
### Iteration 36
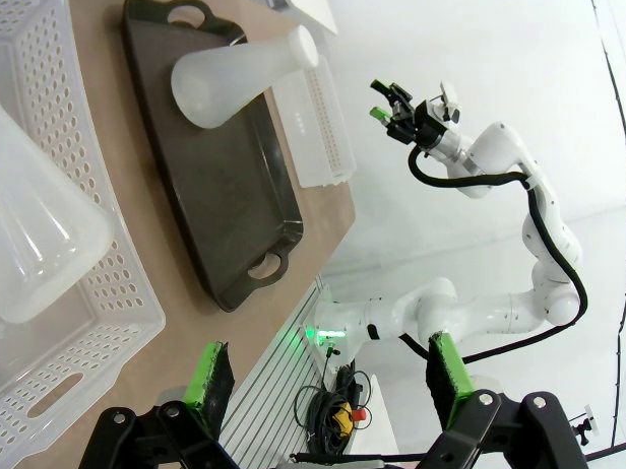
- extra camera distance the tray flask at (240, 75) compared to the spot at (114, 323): 12.0 centimeters
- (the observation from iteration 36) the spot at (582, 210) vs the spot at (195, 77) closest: the spot at (195, 77)
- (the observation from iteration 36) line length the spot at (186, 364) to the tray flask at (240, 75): 32.8 centimeters

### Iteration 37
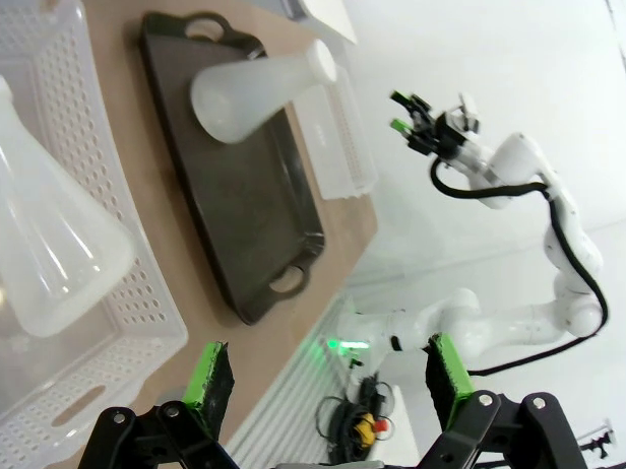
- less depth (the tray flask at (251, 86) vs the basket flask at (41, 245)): the basket flask
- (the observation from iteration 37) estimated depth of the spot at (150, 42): 37.0 centimeters
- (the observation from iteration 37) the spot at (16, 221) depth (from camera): 16.5 centimeters
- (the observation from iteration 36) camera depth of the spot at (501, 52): 132.0 centimeters
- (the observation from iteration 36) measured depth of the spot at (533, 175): 69.2 centimeters
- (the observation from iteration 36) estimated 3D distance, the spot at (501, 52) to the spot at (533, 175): 97.7 centimeters
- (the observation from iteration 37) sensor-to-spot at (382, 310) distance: 190.5 centimeters
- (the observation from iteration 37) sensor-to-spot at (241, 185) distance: 50.1 centimeters
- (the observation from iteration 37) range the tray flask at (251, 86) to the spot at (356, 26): 138.5 centimeters
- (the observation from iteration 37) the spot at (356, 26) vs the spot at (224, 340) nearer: the spot at (224, 340)
